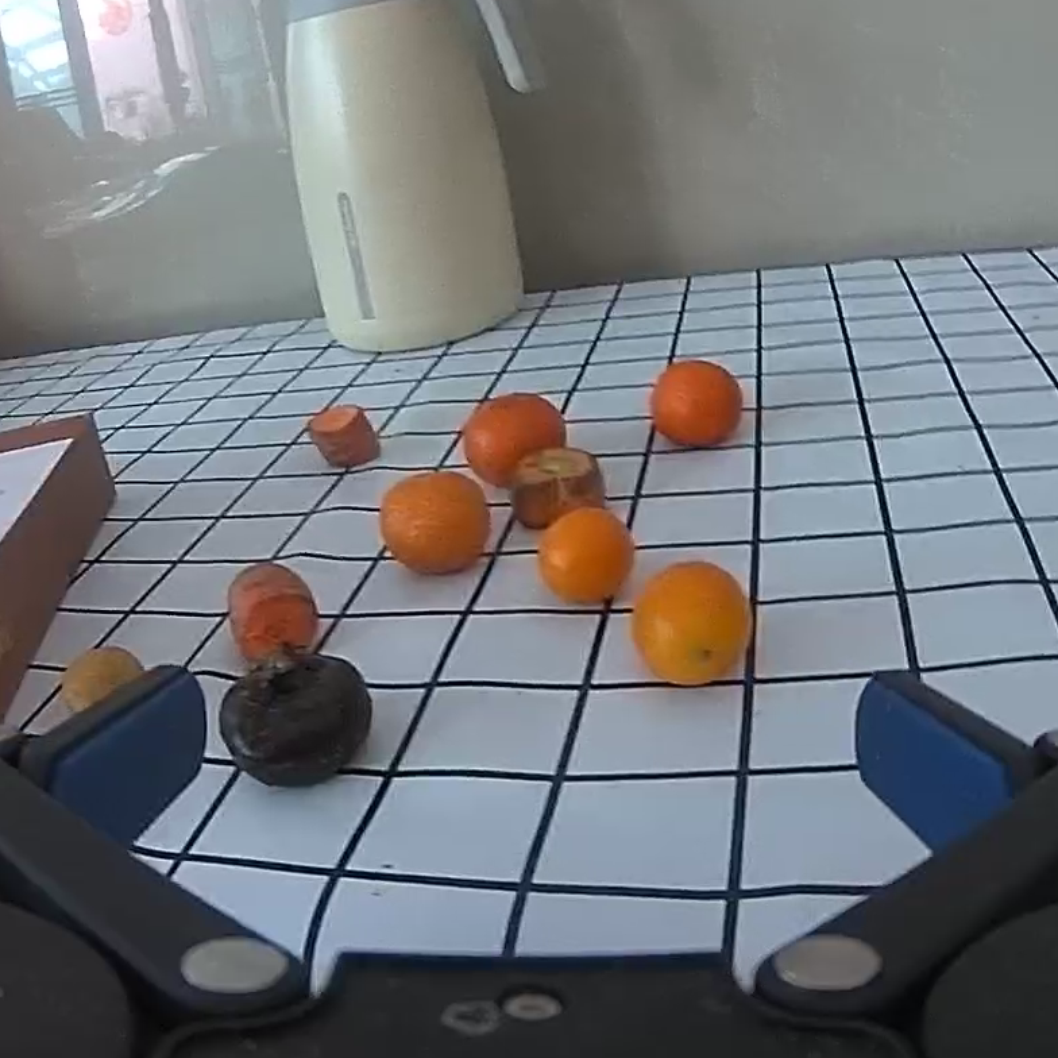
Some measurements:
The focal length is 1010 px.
the orange at (690, 610) measured width - 0.033 meters
nearer the camera, the dark round fruit or the cream thermos jug - the dark round fruit
